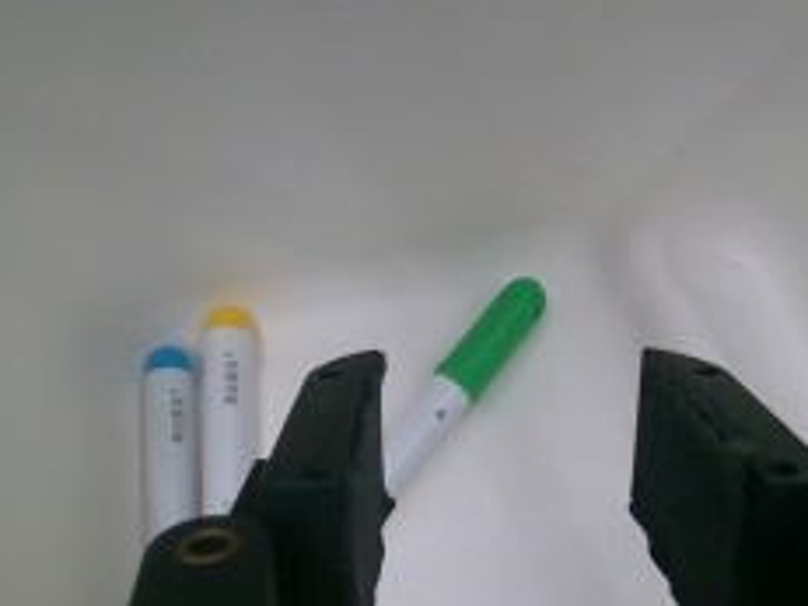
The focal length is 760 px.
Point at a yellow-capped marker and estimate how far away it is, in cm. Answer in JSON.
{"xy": [229, 397], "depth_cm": 23.7}
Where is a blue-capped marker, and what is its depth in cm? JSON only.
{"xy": [173, 429], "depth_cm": 23.4}
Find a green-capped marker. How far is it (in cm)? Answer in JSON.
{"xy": [466, 366], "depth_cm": 24.2}
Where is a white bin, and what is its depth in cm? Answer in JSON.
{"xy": [61, 117], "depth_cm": 17.3}
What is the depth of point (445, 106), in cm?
20.1
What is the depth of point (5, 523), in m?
0.178
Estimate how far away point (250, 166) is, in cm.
20.3
